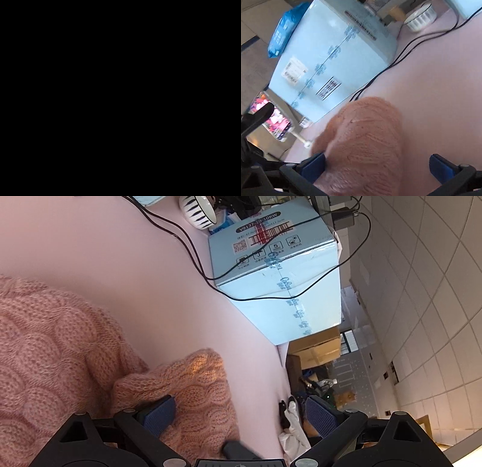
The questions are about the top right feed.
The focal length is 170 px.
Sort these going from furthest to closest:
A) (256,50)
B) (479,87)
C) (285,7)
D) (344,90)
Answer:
1. (285,7)
2. (256,50)
3. (344,90)
4. (479,87)

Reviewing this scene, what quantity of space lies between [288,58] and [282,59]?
31 mm

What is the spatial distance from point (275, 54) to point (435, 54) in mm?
466

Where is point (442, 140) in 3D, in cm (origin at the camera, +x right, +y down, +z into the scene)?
(8.4, 4.3, 15.2)

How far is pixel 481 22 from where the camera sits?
230mm

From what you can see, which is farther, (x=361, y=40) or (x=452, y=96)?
(x=361, y=40)

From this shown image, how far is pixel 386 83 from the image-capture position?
14.55 inches

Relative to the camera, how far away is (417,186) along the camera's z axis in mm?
137

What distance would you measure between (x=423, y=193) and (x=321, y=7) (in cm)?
42.4

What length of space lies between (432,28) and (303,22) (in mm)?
347

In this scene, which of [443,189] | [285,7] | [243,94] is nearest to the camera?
[443,189]

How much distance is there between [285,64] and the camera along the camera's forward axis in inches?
21.05

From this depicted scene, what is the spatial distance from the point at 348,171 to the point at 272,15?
112.78 inches

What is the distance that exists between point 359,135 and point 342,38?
1.105 ft

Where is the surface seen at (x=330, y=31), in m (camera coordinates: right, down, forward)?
(-0.084, -0.174, 0.407)

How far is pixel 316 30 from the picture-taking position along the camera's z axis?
41.5 cm

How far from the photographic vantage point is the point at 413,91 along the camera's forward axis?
0.261 m

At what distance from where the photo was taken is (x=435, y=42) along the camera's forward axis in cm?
32.1

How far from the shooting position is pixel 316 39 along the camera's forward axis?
43.4cm

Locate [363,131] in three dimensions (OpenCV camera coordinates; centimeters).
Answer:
(0.1, 2.7, 13.6)

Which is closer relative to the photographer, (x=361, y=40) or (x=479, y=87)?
(x=479, y=87)

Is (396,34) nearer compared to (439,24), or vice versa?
(439,24)

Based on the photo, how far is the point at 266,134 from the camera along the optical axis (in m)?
1.550
